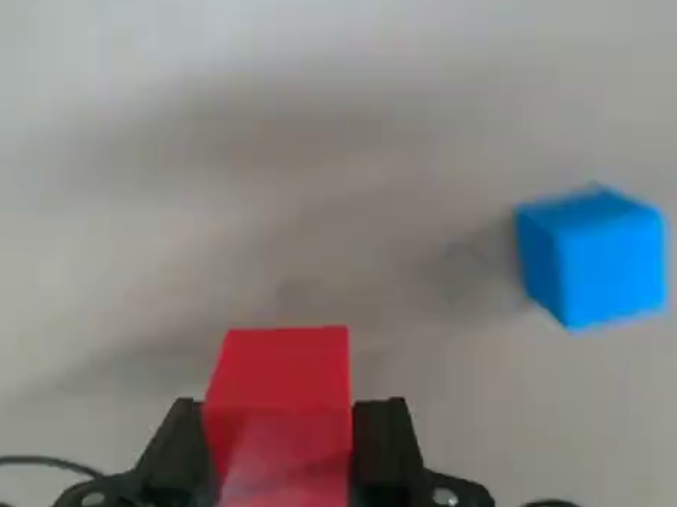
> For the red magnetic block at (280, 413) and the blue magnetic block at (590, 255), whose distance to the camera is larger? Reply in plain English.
Out of the red magnetic block at (280, 413) and the blue magnetic block at (590, 255), the one further from the camera is the blue magnetic block.
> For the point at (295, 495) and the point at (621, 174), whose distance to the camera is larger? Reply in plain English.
Out of the point at (295, 495) and the point at (621, 174), the one further from the camera is the point at (621, 174).
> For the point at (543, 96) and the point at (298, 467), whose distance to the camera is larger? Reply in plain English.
Out of the point at (543, 96) and the point at (298, 467), the one further from the camera is the point at (543, 96).
